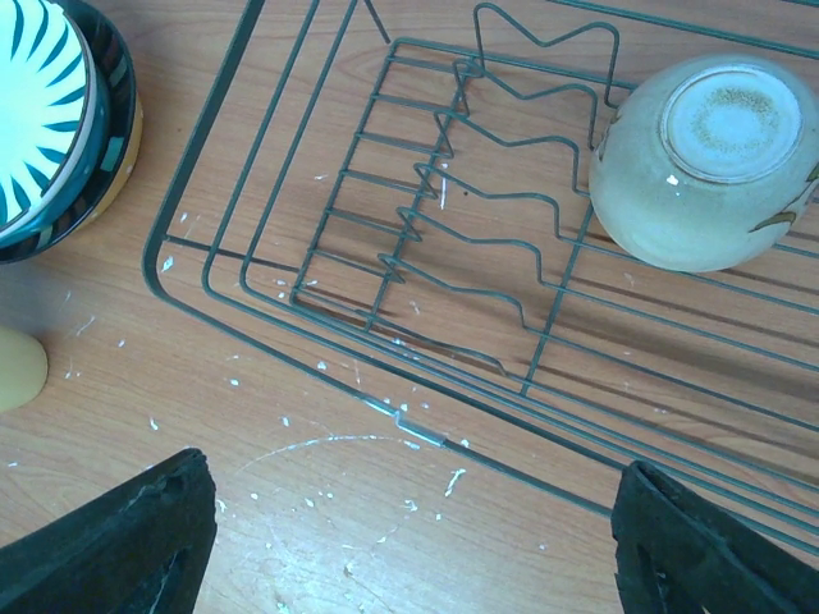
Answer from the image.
Moving the striped plate at pixel (44, 54) away from the photo's centre by pushing: which side is the pusher on, right or left? right
If the centre marker had to be moved to sit on the bowl at pixel (704, 169), should the marker go left or right? right
